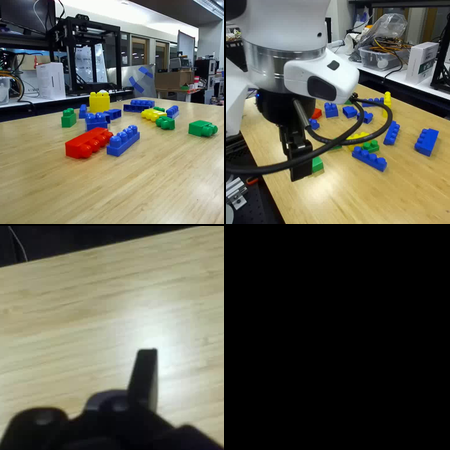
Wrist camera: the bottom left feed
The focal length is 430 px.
- Could you estimate how far point <37, 437> is from the camera? (Unit: centimeters) Digits only.
= 10.5
- How much extra depth does point <8, 247> have over point <92, 445>? (Unit: centimeters) Digits only.
= 102.2
- What is the distance between the camera and point <162, 406>? (Unit: centimeters) Digits only.
= 42.0
- need distance point <141, 378> to point <92, 445>
(Unit: centimeters) Digits only.
= 2.7
- How far do you reckon point <162, 406> is from point <208, 404>? (Unit: centimeters) Digits only.
= 4.5
- Between point <37, 437> and point <82, 367>, how far is it? (Unit: centimeters) Digits only.
= 30.9
- depth from camera for point <208, 404>
(Unit: centimeters) Digits only.
= 41.8
- What's the distance from my viewpoint to point <141, 378>? (Unit: centimeters) Digits only.
= 13.3
